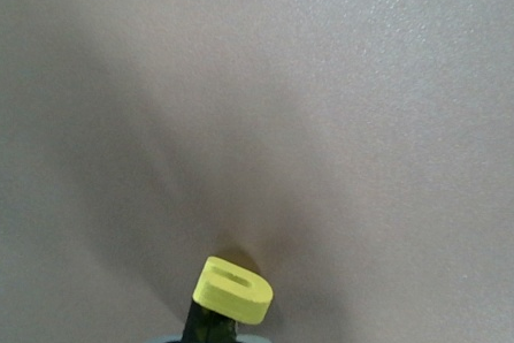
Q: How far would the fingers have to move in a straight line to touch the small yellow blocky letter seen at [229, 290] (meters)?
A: 0.039 m
